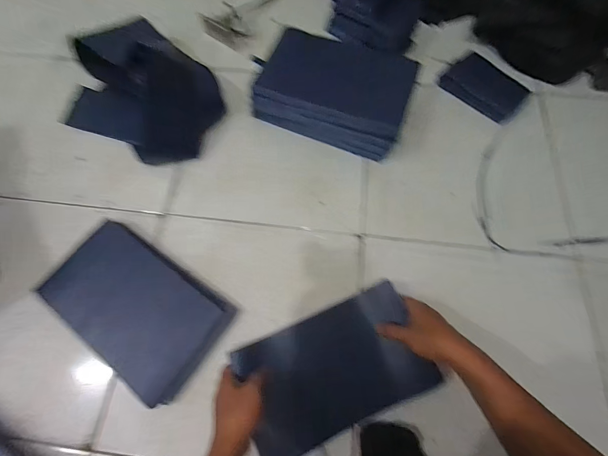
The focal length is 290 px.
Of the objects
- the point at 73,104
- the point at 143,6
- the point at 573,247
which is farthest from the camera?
the point at 143,6

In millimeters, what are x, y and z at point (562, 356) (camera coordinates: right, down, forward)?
(430, 214, 506)

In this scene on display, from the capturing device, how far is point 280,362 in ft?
1.611

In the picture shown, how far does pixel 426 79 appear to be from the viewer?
27.22 inches

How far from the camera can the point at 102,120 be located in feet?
2.281

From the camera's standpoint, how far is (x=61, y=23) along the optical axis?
29.24 inches

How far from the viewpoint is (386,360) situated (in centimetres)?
46.9

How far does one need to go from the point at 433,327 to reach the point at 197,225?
0.450 metres

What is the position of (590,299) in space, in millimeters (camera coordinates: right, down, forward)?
(514, 129, 546)

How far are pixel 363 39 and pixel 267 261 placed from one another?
50.9cm

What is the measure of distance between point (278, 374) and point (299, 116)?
0.498 m

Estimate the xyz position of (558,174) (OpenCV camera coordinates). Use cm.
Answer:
(54.1, -11.5, 64.1)

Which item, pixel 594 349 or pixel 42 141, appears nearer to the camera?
pixel 594 349

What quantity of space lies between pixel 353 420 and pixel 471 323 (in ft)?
0.872

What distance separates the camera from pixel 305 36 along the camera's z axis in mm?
632

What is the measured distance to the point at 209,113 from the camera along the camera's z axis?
24.43 inches

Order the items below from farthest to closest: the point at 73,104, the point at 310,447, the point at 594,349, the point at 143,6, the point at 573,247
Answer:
1. the point at 143,6
2. the point at 73,104
3. the point at 573,247
4. the point at 594,349
5. the point at 310,447

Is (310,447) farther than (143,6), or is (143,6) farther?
(143,6)

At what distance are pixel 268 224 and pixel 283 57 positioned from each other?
37.4 cm

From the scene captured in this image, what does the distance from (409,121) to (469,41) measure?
0.257 m

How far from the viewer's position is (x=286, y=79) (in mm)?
643

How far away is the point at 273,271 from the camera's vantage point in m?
0.544

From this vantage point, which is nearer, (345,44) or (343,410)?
(343,410)
